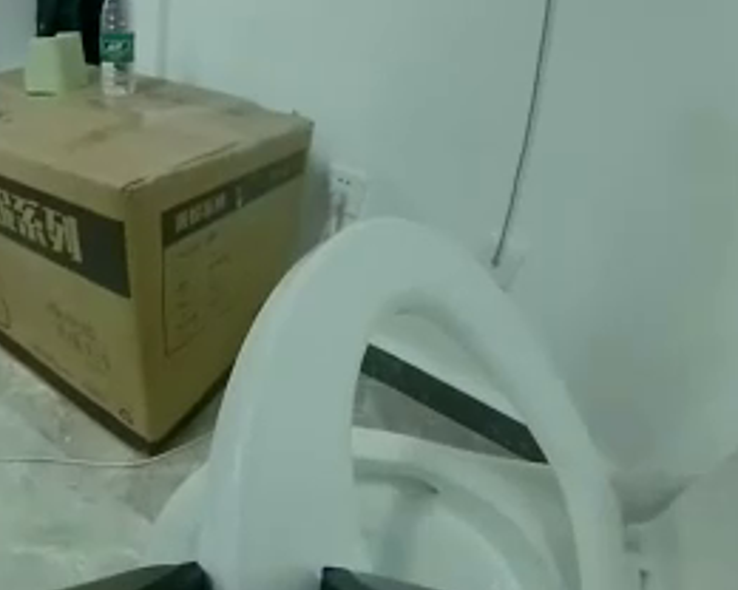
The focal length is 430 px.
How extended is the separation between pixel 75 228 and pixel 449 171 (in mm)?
643

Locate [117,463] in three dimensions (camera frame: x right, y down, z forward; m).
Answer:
(-0.469, 0.313, 0.673)

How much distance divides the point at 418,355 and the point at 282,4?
80.5 centimetres

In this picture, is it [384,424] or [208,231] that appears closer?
[208,231]

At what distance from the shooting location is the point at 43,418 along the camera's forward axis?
684mm

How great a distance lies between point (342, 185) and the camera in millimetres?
918

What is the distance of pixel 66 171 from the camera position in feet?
1.366

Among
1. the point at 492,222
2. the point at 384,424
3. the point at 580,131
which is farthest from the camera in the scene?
the point at 384,424

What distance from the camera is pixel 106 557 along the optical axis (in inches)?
20.92

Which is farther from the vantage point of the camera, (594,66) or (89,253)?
(594,66)

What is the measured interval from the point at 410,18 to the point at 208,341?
67.6 cm

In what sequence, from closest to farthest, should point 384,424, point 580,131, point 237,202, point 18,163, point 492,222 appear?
point 18,163, point 237,202, point 580,131, point 492,222, point 384,424

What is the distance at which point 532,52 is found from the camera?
67.7 centimetres

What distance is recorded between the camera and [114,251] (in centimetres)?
45.4

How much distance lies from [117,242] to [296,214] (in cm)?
45.8

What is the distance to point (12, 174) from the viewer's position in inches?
17.48

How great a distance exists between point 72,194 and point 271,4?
23.66 inches

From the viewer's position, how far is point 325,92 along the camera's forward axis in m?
0.838

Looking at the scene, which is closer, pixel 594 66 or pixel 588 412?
pixel 594 66

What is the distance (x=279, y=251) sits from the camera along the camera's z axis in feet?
2.850

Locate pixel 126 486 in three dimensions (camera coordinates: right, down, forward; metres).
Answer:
(-0.436, 0.346, 0.645)

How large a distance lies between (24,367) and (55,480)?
0.321 metres

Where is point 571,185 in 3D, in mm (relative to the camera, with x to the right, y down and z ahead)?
(355, -194, 750)
